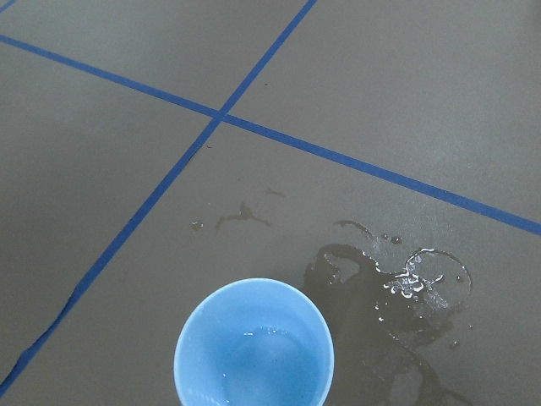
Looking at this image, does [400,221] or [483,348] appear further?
[400,221]

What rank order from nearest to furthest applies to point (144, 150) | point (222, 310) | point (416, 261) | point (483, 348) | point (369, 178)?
point (222, 310) → point (483, 348) → point (416, 261) → point (369, 178) → point (144, 150)

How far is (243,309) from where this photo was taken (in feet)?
0.78

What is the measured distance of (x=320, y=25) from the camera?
0.44 m

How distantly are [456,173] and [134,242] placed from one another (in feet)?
0.89

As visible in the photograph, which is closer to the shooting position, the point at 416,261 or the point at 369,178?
the point at 416,261

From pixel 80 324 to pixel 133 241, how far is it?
0.237 ft

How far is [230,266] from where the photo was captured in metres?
0.30

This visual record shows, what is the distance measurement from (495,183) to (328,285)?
0.16 m

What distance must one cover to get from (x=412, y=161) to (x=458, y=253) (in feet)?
0.29

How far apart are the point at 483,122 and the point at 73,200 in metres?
0.37

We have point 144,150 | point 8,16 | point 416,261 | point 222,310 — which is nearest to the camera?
point 222,310

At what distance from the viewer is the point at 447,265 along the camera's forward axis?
0.938ft

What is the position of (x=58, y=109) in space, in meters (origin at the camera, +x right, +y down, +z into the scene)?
(-0.224, -0.097, 0.412)

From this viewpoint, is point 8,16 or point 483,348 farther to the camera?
point 8,16

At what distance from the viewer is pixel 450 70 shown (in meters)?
0.39

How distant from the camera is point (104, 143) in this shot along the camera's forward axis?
381 millimetres

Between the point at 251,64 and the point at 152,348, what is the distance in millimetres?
294

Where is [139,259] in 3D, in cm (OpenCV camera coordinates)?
(-10.5, 4.6, 31.3)

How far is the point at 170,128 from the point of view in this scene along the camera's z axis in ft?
1.25

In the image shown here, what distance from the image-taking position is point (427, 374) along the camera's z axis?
25.1 cm

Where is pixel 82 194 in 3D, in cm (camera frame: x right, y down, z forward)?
(-16.9, -0.6, 35.1)

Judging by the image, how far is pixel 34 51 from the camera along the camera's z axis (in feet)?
1.54
